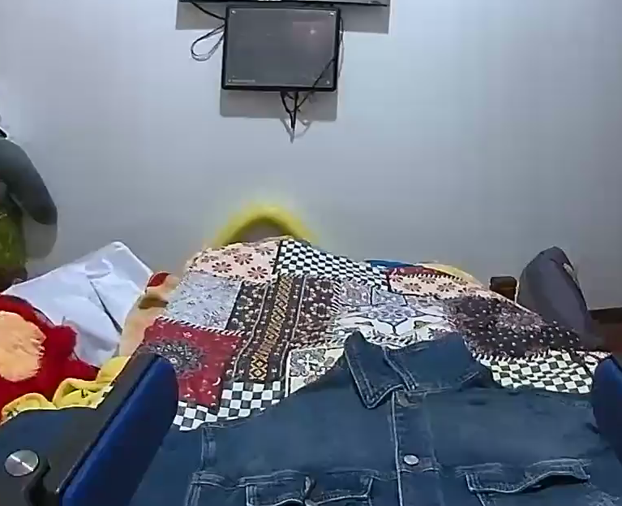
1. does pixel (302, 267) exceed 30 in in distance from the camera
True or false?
True.
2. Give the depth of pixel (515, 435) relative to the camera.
21.4 in.
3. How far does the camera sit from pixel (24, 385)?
26.0 in.
